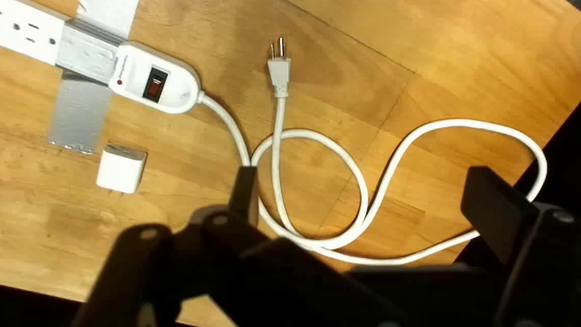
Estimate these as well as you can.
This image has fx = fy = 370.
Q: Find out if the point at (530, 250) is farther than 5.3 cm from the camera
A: Yes.
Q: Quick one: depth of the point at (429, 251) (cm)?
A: Approximately 51.9 cm.
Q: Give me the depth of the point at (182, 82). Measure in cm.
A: Approximately 36.2 cm.
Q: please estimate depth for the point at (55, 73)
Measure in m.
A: Approximately 0.383 m.
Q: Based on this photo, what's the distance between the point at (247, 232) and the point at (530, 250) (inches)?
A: Approximately 3.0 in.
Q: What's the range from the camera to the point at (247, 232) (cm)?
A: Approximately 10.7 cm.
